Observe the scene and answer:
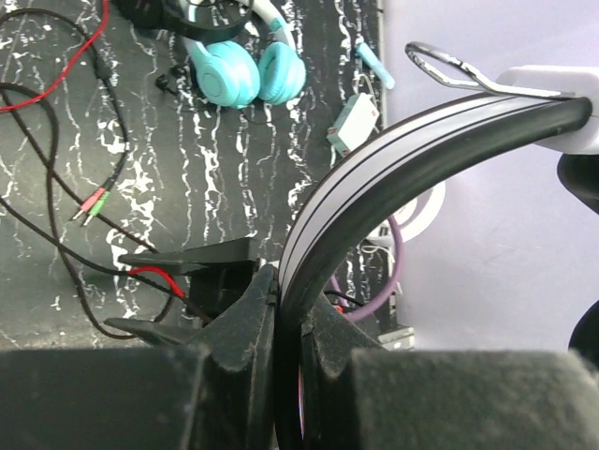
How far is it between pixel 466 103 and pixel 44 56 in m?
0.506

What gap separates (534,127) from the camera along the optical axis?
86 mm

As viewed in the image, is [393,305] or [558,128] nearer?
[558,128]

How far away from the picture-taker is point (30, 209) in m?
0.436

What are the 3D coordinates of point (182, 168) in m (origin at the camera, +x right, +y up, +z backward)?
(-0.159, 0.077, -0.552)

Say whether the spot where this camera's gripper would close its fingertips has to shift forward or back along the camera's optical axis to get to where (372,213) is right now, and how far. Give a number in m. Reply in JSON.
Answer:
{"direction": "back", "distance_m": 0.058}

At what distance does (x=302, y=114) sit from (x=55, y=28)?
0.374m

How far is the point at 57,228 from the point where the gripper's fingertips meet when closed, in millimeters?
405

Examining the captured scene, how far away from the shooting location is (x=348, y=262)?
2.482 ft

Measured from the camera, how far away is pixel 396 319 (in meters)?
0.857

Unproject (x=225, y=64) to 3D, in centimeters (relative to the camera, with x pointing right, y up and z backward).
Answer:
(-9.7, 20.9, -52.6)

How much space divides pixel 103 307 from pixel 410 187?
1.574 feet

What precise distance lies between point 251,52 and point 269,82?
80mm

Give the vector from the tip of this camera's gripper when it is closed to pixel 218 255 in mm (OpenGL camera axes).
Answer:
(-67, -8, -206)

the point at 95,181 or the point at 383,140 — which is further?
the point at 95,181

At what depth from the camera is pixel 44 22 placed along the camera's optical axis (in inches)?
17.79

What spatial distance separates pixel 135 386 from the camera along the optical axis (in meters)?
0.031

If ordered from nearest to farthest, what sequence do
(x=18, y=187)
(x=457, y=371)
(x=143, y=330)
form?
(x=457, y=371) → (x=143, y=330) → (x=18, y=187)

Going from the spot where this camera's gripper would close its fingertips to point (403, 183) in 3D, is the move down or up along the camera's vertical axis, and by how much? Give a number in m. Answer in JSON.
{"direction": "up", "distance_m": 0.028}

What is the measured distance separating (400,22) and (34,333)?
85.5 centimetres

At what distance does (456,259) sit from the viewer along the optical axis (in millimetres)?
766

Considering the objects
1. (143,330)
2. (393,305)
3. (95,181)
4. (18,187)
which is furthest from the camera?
(393,305)

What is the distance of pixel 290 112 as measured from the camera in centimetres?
68.0

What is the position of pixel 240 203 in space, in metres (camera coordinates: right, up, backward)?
(-0.089, 0.032, -0.610)

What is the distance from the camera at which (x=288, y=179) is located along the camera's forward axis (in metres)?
0.672

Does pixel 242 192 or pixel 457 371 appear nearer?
pixel 457 371

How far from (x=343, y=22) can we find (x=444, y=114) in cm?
76.8
